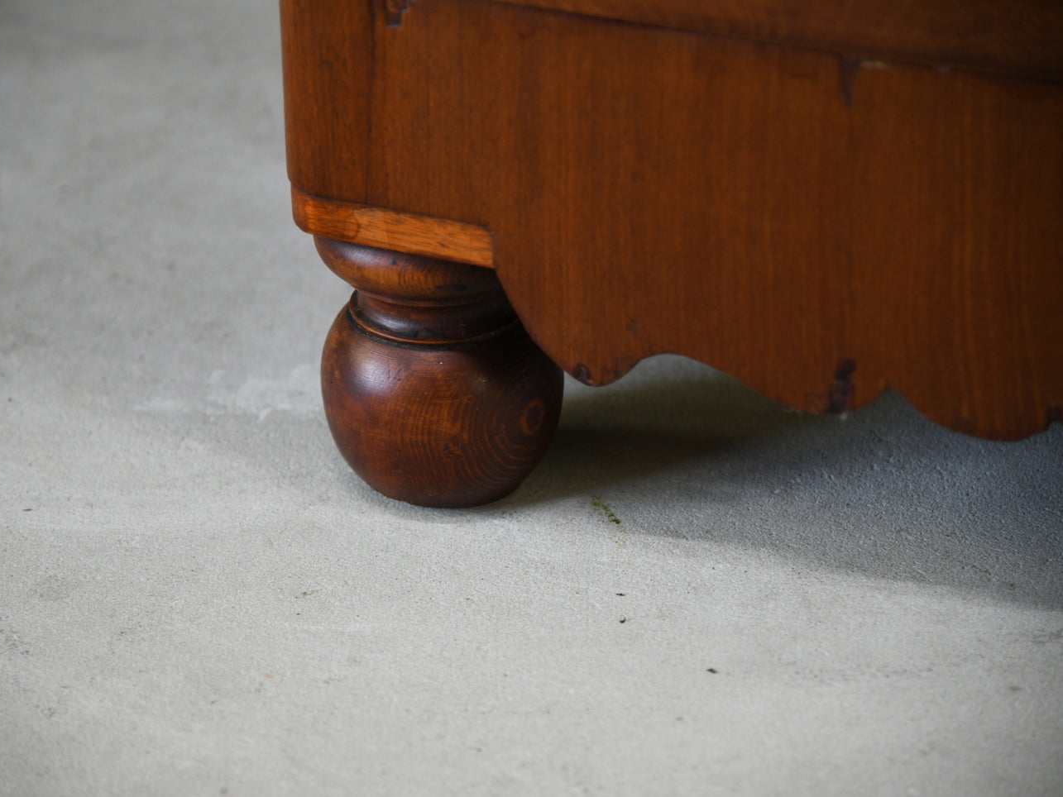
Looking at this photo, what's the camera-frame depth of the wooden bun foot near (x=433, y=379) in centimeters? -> 70.2 centimeters
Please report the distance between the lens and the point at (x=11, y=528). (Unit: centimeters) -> 74.1 centimeters
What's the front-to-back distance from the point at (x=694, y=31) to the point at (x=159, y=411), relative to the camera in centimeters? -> 22.7 centimeters
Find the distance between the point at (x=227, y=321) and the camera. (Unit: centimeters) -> 92.0 centimeters
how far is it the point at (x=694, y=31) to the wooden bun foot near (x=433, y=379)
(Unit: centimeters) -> 17.4 centimeters
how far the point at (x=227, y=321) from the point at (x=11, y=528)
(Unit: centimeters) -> 21.2 centimeters
